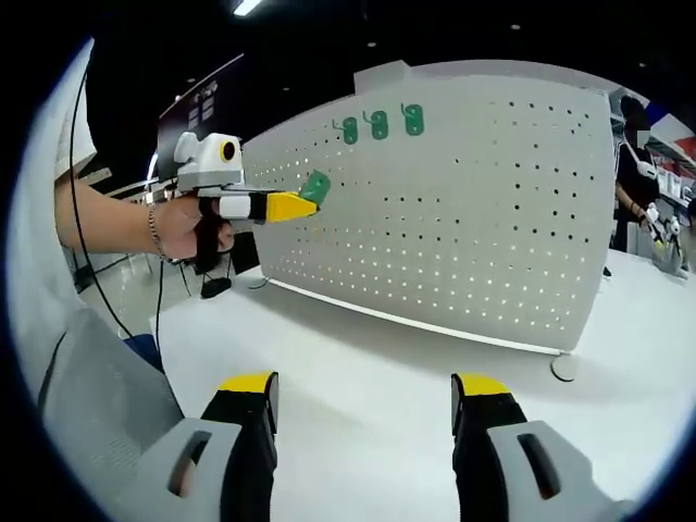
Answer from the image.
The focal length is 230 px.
The pegboard located at (479, 218) is farther from the camera than the hook located at (317, 187) by five centimetres.
Along the camera's viewing axis, pixel (464, 371) is twenty-six centimetres out.
From the look of it, the worktop located at (359, 359) is thirty-one centimetres from the camera.
Checking pixel (442, 286) against pixel (285, 280), the one with less depth is pixel (442, 286).
Seen from the camera, of pixel (295, 240) and pixel (429, 92) the further one is pixel (295, 240).
Pixel (531, 313) is at a depth of twenty-five centimetres.
Pixel (513, 293) lies at roughly twenty-six centimetres from the camera.
